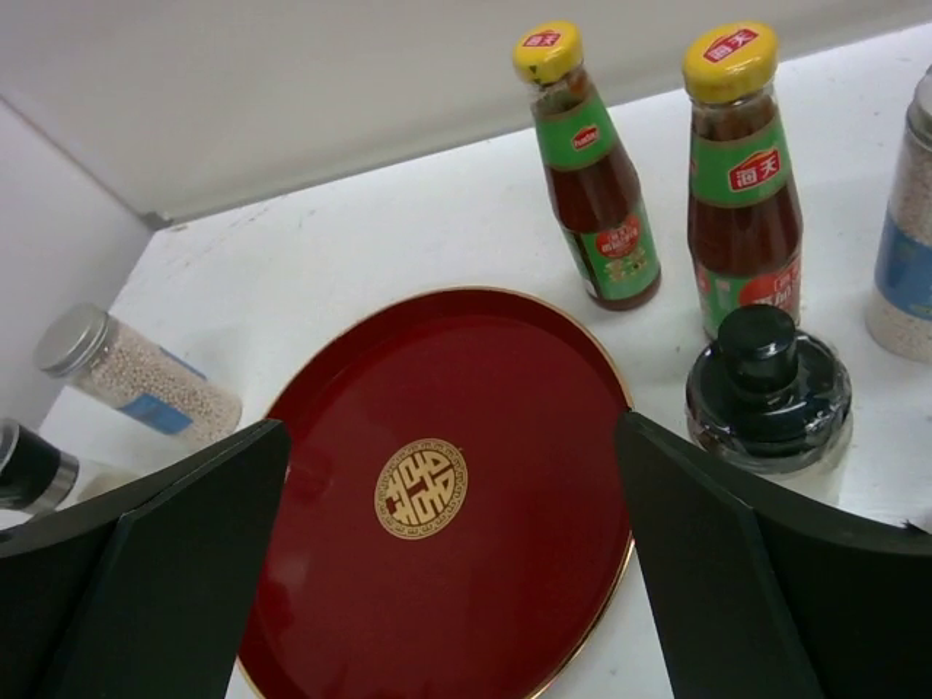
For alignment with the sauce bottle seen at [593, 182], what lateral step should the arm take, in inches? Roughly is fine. right 3
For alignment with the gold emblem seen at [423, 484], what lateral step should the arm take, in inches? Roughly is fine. left 1
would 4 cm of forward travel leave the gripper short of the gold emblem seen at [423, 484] Yes
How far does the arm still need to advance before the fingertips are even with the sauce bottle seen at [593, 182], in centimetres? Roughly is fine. 19
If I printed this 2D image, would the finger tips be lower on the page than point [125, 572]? No
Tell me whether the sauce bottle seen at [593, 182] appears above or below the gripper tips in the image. Above
